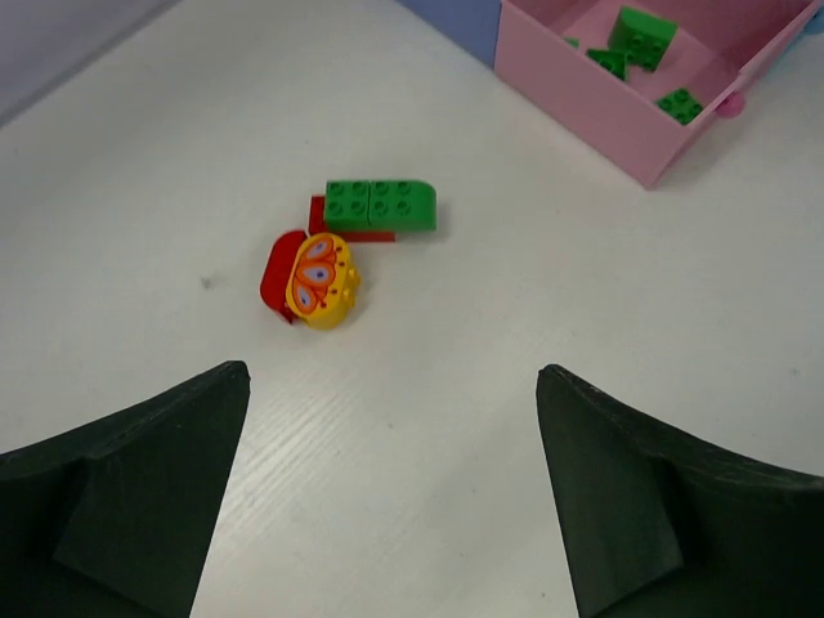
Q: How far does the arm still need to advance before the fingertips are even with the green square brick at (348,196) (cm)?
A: 20.9 centimeters
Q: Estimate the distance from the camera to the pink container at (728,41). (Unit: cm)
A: 40.5 centimeters
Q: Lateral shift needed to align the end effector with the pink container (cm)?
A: 26.5 centimeters right
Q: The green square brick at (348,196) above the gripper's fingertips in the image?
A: yes
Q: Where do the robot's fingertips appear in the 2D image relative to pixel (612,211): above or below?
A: below
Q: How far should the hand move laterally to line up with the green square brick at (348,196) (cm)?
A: 3.7 centimeters left
